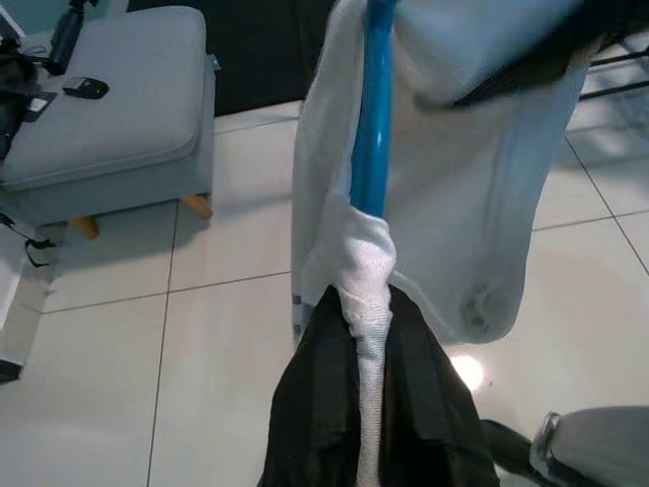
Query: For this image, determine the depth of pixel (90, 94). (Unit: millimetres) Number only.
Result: 864
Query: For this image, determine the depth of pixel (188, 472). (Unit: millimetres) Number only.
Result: 796
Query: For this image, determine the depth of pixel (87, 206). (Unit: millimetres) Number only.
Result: 928
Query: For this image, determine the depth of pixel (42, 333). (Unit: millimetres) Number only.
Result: 978
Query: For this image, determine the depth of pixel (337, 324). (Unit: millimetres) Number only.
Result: 76
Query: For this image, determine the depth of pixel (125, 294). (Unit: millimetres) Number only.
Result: 1009
